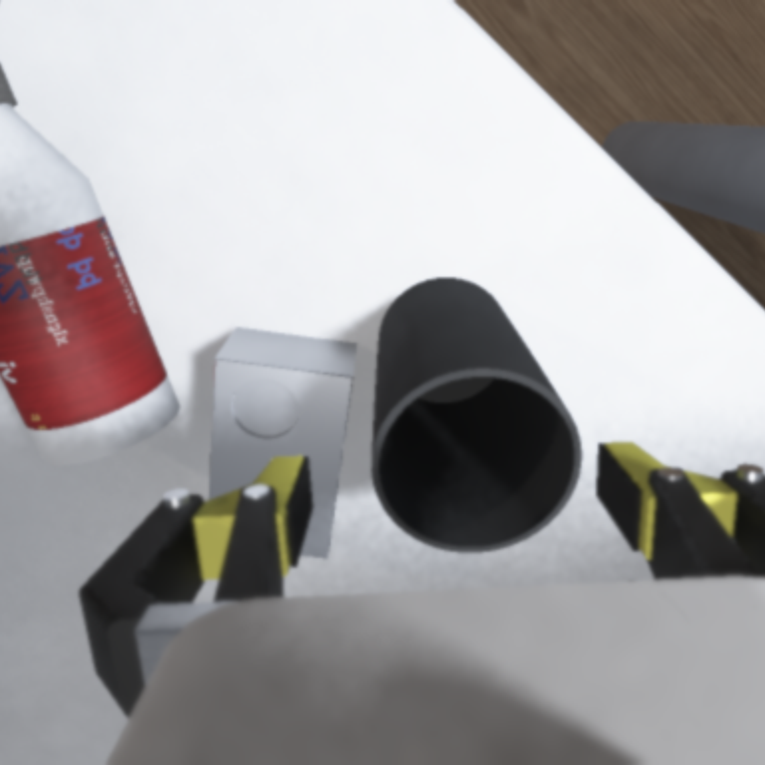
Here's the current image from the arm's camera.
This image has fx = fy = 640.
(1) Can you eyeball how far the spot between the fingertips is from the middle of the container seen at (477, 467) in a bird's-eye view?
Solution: About 2 centimetres
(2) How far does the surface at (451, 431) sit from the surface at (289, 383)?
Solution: About 7 centimetres
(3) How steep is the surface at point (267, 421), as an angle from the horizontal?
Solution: About 0 degrees
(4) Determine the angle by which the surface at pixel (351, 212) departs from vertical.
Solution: About 90 degrees
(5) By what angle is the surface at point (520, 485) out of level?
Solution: About 90 degrees
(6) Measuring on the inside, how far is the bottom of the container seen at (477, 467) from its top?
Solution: About 10 centimetres
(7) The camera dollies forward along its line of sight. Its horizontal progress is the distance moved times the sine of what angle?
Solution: About 23 degrees
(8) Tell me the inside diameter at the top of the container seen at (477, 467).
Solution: About 6 centimetres
